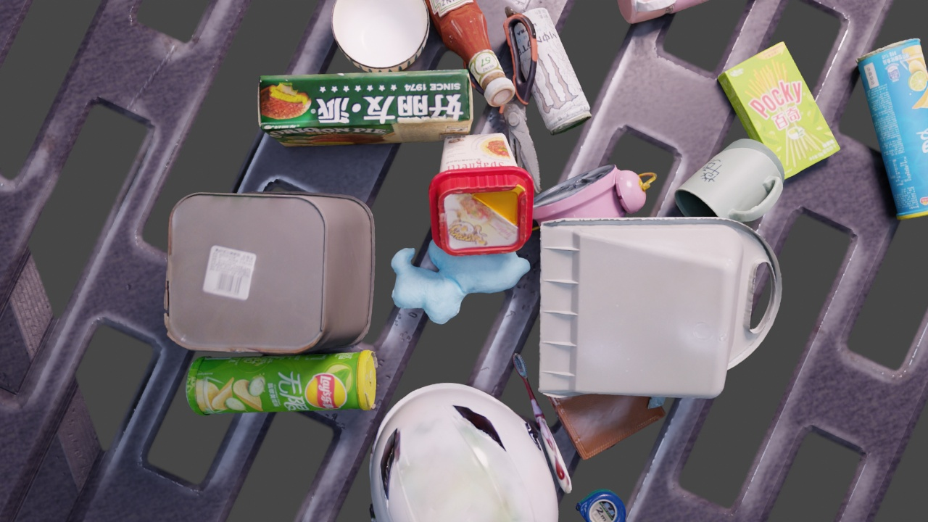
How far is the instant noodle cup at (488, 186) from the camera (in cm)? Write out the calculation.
Opposite edges: (481, 134), (481, 254)
Physical size across the line of sight: about 14.1 cm
Apparent size = 254 - 134 = 120 px
Focal length: about 670 px
Depth = focal length * physical size / apparent size = 670 * 14.1 / 120 = 78.7 cm
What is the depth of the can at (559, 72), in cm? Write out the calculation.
Opposite edges: (522, 12), (572, 128)
Physical size across the line of sight: about 15.6 cm
Apparent size = sqrt((572 - 522)^2 + (128 - 12)^2) = 126 px
Depth = focal length * physical size / apparent size = 670 * 15.6 / 126 = 83.0 cm
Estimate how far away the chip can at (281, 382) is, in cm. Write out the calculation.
Opposite edges: (185, 385), (376, 379)
Physical size across the line of sight: about 22.9 cm
Apparent size = sqrt((376 - 185)^2 + (385 - 379)^2) = 191 px
Depth = focal length * physical size / apparent size = 670 * 22.9 / 191 = 80.3 cm
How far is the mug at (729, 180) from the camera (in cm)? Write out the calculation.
Opposite edges: (674, 193), (781, 193)
Physical size across the line of sight: about 12.8 cm
Apparent size = 781 - 674 = 107 px
Depth = focal length * physical size / apparent size = 670 * 12.8 / 107 = 80.1 cm
